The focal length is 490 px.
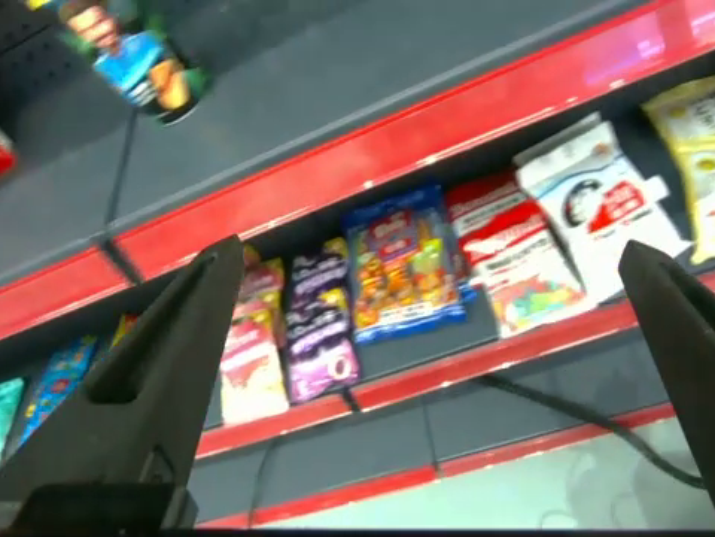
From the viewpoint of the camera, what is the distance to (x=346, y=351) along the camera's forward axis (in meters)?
0.703

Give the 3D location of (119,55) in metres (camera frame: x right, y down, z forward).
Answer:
(-0.176, -0.159, 0.385)

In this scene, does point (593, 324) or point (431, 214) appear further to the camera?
point (431, 214)

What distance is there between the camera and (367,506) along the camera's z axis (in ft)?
3.409

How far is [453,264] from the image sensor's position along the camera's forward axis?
27.36 inches

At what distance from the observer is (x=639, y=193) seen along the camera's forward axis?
1.970 feet

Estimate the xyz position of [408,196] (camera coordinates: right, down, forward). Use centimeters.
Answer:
(8.3, -11.2, 77.3)

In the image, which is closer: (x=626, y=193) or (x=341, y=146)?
(x=341, y=146)

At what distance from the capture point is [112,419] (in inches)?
3.11

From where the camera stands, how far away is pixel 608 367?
905 millimetres

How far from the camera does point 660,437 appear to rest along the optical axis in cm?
85.4

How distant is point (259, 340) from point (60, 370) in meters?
0.450

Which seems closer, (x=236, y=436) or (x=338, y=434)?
(x=236, y=436)

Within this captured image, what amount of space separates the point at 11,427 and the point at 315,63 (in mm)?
920

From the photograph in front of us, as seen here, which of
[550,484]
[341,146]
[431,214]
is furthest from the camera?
[550,484]

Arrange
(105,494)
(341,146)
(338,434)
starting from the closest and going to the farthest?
1. (105,494)
2. (341,146)
3. (338,434)

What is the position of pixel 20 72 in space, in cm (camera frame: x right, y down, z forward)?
(-37.4, -21.9, 58.4)

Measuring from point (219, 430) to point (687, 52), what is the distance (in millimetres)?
732

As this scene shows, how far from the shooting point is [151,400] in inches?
3.28

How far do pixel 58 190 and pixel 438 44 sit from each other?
0.359 meters

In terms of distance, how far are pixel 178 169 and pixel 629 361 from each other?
86.6 cm

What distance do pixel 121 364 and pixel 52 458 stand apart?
19 mm

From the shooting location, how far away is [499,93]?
30.2cm
